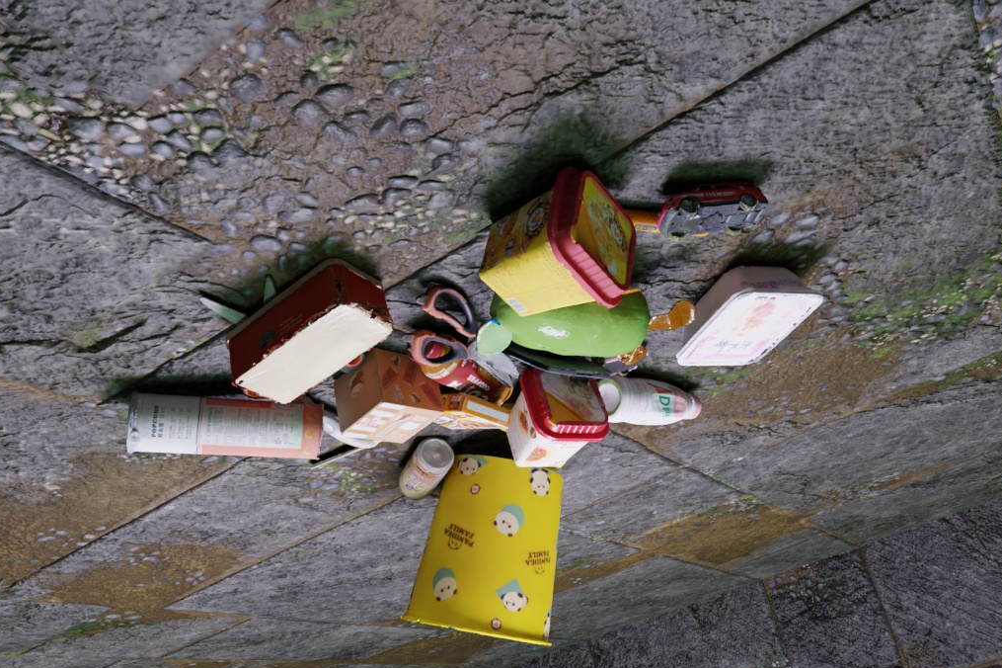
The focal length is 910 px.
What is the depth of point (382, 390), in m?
1.08
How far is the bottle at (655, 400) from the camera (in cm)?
134.5
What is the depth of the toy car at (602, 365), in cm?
122.2
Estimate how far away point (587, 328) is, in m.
1.00
